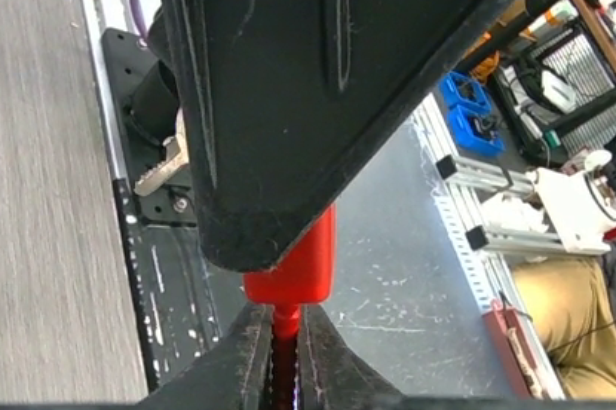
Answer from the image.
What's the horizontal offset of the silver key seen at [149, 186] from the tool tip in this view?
Probably 11.2 cm left.

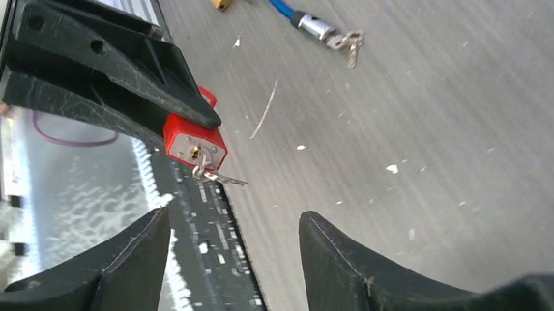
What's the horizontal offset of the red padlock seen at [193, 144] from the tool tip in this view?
Probably 2.3 cm left.

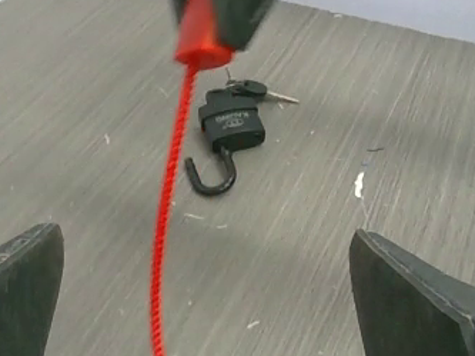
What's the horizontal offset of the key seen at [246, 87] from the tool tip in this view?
Probably 3.5 cm right.

